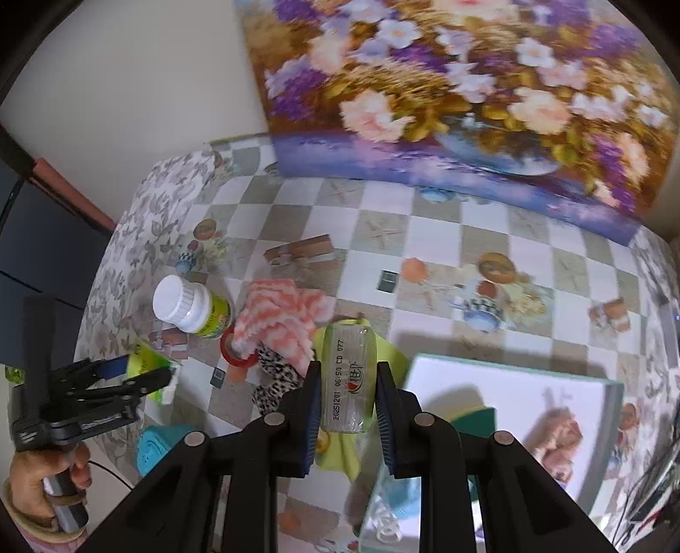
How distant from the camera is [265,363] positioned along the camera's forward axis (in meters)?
0.272

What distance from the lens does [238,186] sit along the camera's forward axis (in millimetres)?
422

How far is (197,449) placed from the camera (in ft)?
0.177

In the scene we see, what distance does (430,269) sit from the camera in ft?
0.972

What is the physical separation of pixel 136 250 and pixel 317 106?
453mm

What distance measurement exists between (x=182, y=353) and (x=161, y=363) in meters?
0.135

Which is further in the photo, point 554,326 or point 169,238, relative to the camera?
point 169,238

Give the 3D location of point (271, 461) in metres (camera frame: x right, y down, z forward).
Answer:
(-0.019, 0.049, 0.057)

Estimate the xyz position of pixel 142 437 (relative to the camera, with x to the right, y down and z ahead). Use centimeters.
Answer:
(-23.1, 17.8, 19.7)

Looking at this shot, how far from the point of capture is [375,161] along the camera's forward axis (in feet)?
1.095

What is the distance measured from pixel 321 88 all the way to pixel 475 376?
378mm

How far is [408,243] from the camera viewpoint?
31.4cm

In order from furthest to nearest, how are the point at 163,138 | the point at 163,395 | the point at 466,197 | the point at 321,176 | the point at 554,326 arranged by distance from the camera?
the point at 163,138
the point at 321,176
the point at 466,197
the point at 554,326
the point at 163,395

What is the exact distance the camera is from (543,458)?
0.167 m

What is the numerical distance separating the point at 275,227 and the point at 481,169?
11.42 inches

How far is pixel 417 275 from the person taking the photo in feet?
0.973

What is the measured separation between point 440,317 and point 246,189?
360 mm

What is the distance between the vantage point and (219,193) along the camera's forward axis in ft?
1.405

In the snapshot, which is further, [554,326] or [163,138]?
[163,138]

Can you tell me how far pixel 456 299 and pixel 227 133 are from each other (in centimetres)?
53.2

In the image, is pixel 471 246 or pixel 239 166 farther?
pixel 239 166

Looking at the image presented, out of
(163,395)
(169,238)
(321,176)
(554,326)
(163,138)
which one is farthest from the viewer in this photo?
(163,138)

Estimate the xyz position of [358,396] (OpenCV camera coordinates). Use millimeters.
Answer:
(8, 54, 110)
